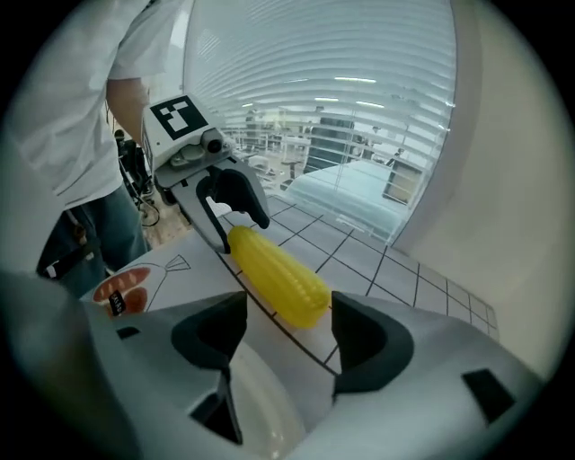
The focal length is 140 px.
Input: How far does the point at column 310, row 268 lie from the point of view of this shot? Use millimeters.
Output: 179
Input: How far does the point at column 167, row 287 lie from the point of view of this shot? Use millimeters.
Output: 132
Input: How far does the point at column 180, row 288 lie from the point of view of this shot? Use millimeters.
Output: 134
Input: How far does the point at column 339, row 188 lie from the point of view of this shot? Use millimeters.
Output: 332
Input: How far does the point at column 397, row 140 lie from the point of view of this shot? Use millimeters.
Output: 187
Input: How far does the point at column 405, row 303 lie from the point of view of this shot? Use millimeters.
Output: 133
